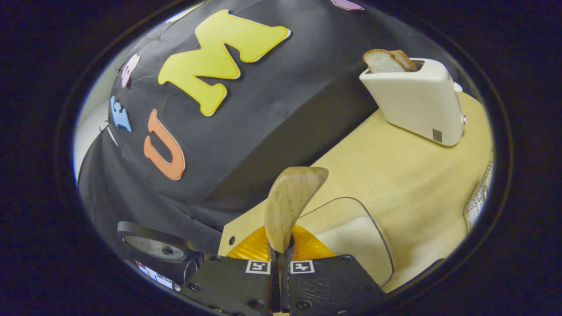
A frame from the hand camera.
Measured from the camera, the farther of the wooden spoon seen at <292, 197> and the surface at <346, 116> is the surface at <346, 116>.
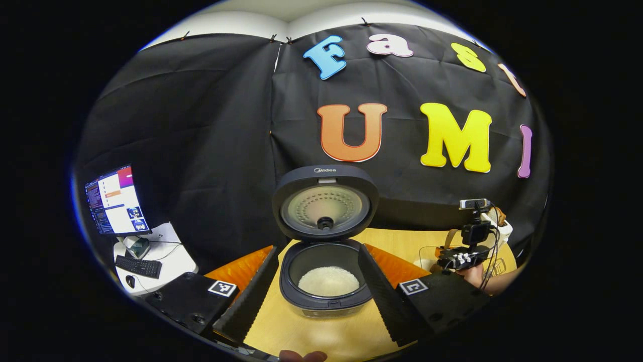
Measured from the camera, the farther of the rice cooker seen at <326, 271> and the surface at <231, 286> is the rice cooker seen at <326, 271>.
